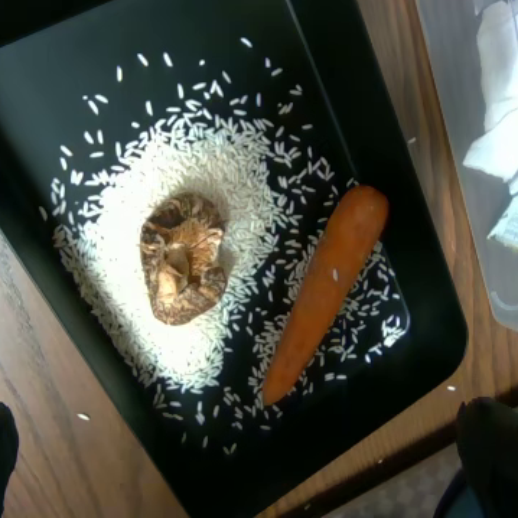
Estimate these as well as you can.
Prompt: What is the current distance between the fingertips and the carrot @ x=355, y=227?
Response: 0.176 meters

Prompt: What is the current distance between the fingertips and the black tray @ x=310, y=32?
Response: 0.219 meters

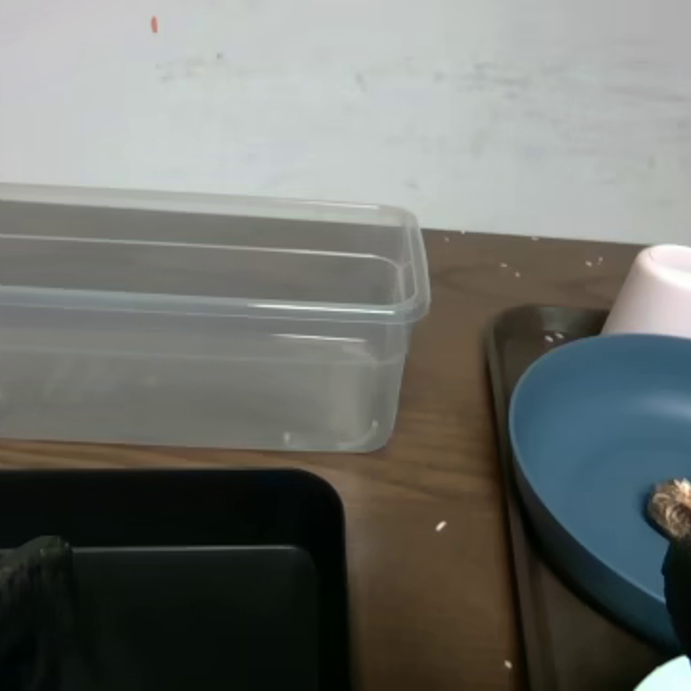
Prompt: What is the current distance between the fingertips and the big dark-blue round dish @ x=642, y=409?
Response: 0.309 meters

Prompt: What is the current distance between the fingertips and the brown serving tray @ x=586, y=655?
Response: 0.201 meters

